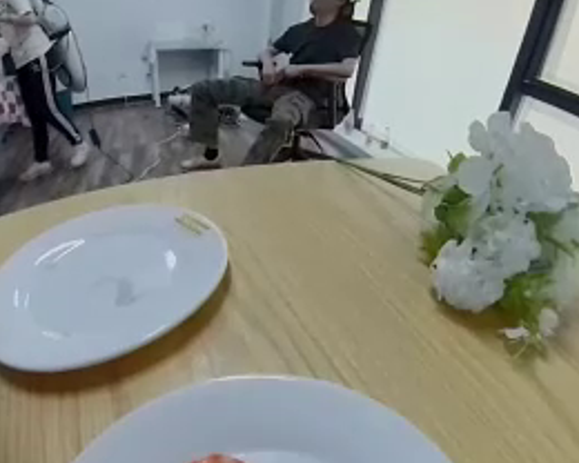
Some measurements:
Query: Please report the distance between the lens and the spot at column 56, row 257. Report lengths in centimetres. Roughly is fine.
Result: 22
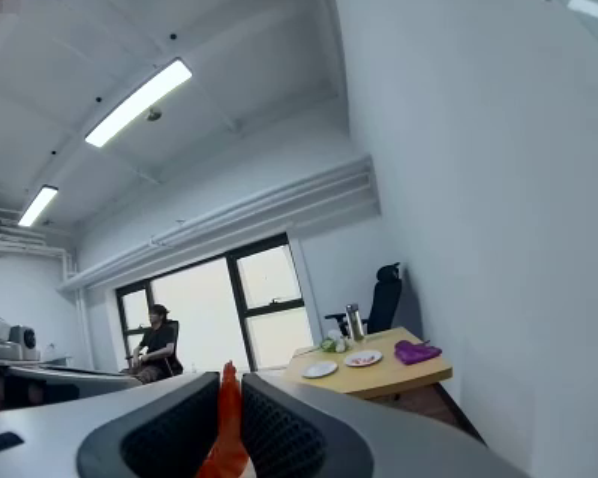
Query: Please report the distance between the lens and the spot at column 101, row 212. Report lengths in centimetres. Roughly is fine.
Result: 316
